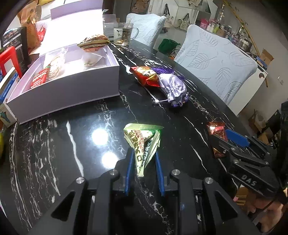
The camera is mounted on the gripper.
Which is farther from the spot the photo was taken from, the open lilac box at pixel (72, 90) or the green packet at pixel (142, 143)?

open lilac box

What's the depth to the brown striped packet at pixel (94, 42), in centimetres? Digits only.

19.3

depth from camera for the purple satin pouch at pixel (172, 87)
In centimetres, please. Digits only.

17.6

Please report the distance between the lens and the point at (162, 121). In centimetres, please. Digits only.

17.0

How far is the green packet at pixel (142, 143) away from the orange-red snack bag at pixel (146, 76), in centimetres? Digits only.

13.6

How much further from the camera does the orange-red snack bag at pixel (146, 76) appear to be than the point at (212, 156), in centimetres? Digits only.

5.2

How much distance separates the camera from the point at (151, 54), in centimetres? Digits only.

36.1

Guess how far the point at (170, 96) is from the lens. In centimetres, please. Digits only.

17.4

